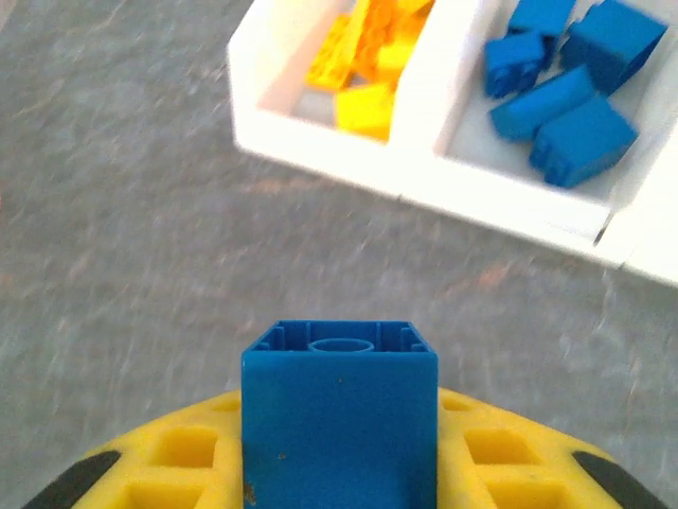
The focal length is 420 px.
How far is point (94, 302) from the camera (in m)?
0.31
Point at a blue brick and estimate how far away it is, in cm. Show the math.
Pixel: (587, 140)
Edges: (565, 114), (598, 173)
Apparent size = sqrt((598 - 565)^2 + (173 - 114)^2) = 68 px
Physical size: about 3.9 cm
Distance from the camera = focal length * physical size / apparent size = 420 * 3.9 / 68 = 24.1 cm
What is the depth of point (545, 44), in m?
0.25
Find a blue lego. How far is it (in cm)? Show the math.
Pixel: (340, 395)
Edges: (242, 415), (436, 415)
Apparent size = 436 - 242 = 194 px
Physical size: about 3.1 cm
Distance from the camera = focal length * physical size / apparent size = 420 * 3.1 / 194 = 6.7 cm
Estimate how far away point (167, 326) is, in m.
0.29
